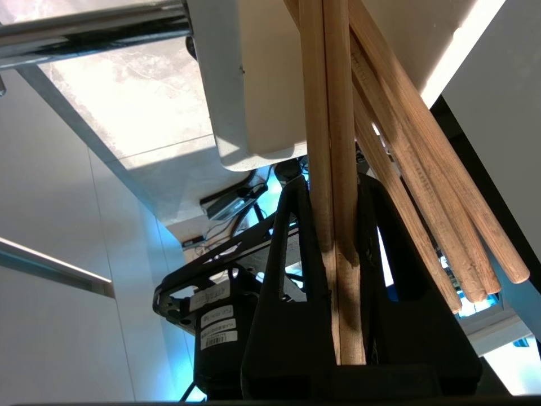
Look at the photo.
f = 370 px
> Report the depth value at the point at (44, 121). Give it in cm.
About 67.9 centimetres
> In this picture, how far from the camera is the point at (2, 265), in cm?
About 43.9 centimetres
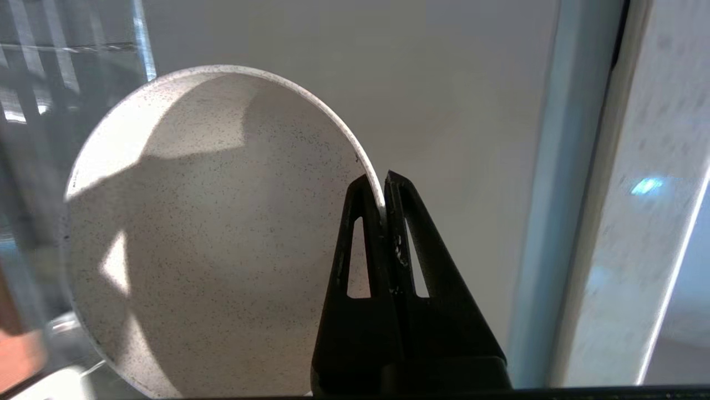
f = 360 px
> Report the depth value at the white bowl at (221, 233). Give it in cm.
About 18.6 centimetres
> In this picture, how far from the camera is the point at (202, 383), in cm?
About 16.0 centimetres
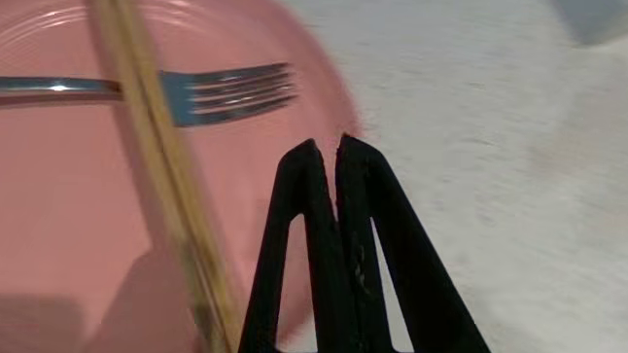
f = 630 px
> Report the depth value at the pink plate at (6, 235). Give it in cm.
About 24.6 centimetres
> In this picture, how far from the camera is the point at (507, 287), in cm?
About 29.5 centimetres
